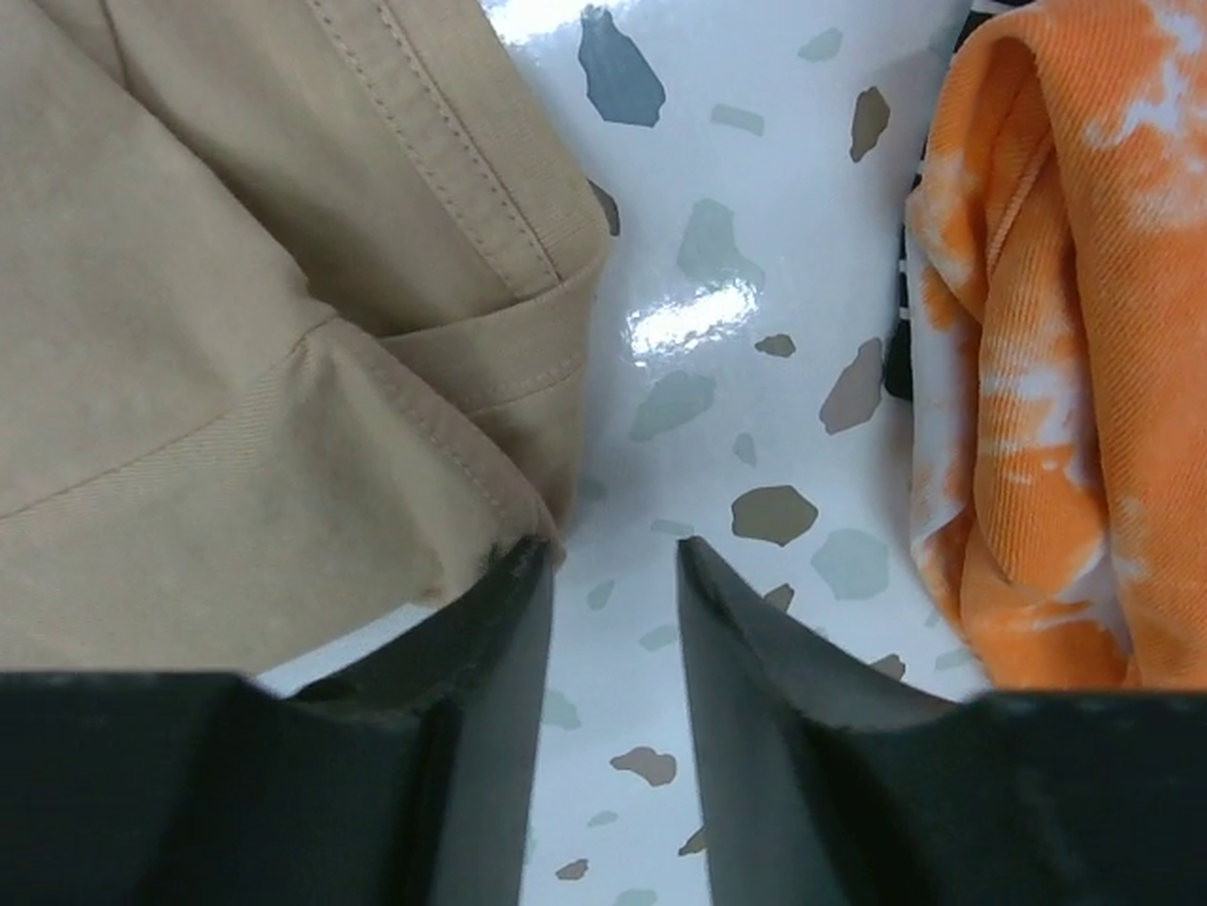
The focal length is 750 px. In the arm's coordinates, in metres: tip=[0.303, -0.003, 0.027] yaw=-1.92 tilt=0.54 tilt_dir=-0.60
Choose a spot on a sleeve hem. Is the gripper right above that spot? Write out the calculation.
Sleeve hem: pixel (453, 453)
Where the gripper would land: (600, 513)
Error right in the image: about -0.029 m
Error up in the image: about 0.022 m
Image right, in the arm's axes = (cos(yaw), sin(yaw)) = (cos(-1.92), sin(-1.92)) = (-0.342, -0.940)
Image up, in the arm's axes = (-sin(yaw), cos(yaw)) = (0.940, -0.342)
Move = error right * image right + error up * image up = -0.029 * (-0.342, -0.940) + 0.022 * (0.940, -0.342) = (0.031, 0.020) m
New position = tip + move = (0.303, -0.003) + (0.031, 0.020) = (0.334, 0.017) m
Distance to move = sqrt(0.031^2 + 0.020^2) = 0.037 m
Lined up (within 0.02 m)? 0.037 >= 0.02, so no
